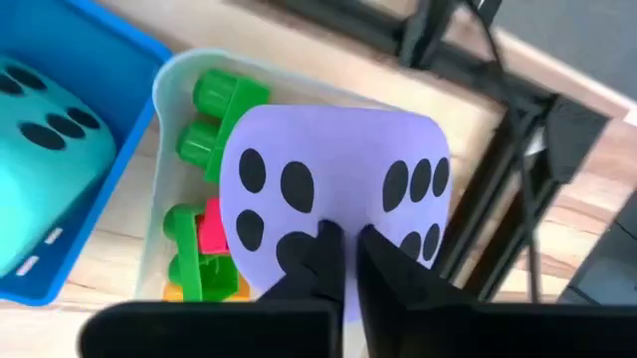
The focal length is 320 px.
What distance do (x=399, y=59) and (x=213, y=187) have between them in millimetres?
145

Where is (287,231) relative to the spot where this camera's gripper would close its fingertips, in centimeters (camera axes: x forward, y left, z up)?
(0.6, 2.2, 0.0)

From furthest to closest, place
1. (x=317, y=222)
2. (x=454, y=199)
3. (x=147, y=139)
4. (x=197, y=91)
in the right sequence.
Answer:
(x=454, y=199) > (x=147, y=139) > (x=197, y=91) > (x=317, y=222)

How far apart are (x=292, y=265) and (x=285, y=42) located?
144mm

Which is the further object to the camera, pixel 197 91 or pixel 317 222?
pixel 197 91

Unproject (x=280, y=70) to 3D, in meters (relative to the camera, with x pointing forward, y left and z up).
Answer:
(0.199, 0.024, 0.068)

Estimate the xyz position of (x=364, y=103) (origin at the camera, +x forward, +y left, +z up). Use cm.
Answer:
(22.0, -3.1, 5.2)

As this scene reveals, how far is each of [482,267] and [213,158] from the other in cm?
26.9

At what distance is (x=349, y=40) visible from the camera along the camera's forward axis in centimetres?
20.7

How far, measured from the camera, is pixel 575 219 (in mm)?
322

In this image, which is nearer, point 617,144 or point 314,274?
point 314,274

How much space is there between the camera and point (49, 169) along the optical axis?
0.433 ft

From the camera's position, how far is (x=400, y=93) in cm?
22.9

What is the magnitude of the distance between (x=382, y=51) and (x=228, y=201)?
13.8 cm

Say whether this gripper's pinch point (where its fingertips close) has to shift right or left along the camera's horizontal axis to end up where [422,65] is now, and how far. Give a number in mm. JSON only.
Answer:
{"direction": "right", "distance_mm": 53}

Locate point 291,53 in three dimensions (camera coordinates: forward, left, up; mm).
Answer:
(203, 18, 80)

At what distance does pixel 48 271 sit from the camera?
0.172m

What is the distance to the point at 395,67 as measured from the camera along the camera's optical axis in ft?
0.724

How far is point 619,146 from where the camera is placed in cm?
29.7

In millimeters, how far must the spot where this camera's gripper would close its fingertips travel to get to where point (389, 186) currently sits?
21

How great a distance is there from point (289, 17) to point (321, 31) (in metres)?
0.022

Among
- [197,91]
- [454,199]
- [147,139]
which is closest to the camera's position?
[197,91]

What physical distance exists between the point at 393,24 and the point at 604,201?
29.7 cm

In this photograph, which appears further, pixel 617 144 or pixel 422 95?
pixel 617 144

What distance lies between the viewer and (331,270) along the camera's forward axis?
7.0 centimetres

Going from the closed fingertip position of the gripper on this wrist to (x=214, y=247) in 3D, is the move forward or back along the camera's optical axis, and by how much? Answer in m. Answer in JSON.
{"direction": "forward", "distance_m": 0.078}

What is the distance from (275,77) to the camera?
201 mm
